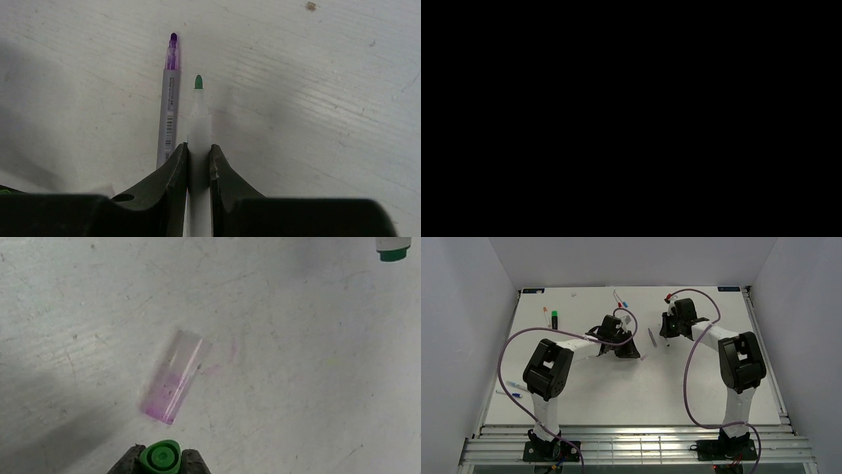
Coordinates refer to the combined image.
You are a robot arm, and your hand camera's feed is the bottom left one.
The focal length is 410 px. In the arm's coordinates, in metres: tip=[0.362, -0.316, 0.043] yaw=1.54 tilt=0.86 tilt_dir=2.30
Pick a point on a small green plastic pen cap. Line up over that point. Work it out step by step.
Small green plastic pen cap: at (159, 459)
Spot straight below the gripper: (123, 435)
Offset right in the image ≈ -0.015 m, ignoring height (the point only appears right of the landing spot because of the viewpoint)
Offset up in the image ≈ 0.011 m, ignoring height (the point only appears below the landing spot because of the viewpoint)
Image right, in the arm's axes = (cos(yaw), sin(yaw)) = (cos(1.54), sin(1.54)) = (0.031, 1.000)
Image up, in the arm's axes = (-sin(yaw), cos(yaw)) = (-1.000, 0.031)
Move = offset right × image right + offset up × image up = -0.015 × (0.031, 1.000) + 0.011 × (-1.000, 0.031) = (-0.011, -0.015) m
Target = tip + move = (0.362, -0.316) + (-0.011, -0.015) = (0.351, -0.331) m
Distance to move = √((-0.011)² + (-0.015)²) = 0.019 m
Lined up to begin with (within 0.02 m)? 0.019 < 0.02, so yes
